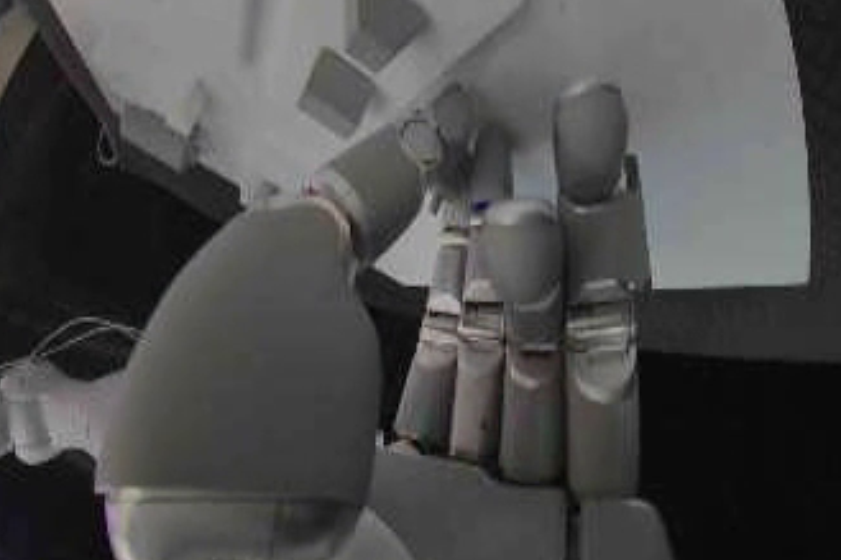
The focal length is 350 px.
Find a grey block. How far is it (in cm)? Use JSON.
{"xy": [336, 95], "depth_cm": 10.8}
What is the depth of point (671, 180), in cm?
9.9
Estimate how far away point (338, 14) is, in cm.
9.4
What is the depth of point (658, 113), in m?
0.082
